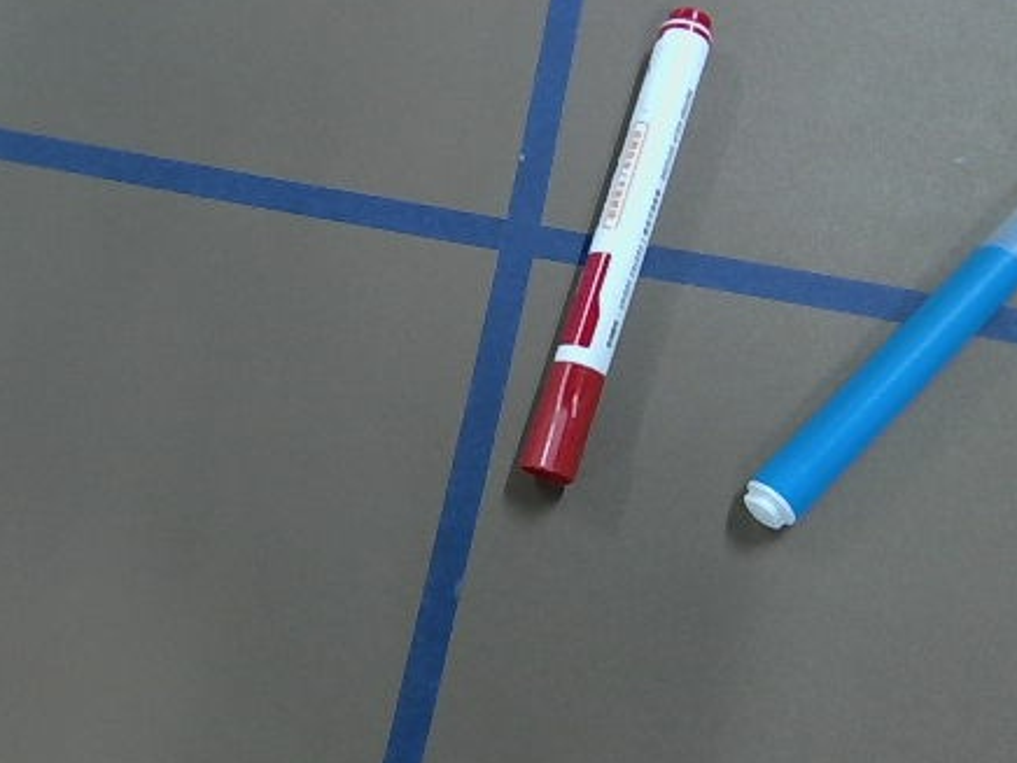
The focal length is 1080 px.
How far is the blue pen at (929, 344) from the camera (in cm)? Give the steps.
Real span ~ 1.5 cm
Endpoints: (906, 322), (948, 362)
Span in pixels = sqrt((948 - 906)**2 + (362 - 322)**2) = 58 px
Distance from the camera = focal length * real span / span in pixels = 1080 * 1.5 / 58 = 27.9 cm
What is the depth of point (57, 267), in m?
0.32
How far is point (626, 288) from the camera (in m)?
0.29
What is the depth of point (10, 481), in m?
0.31
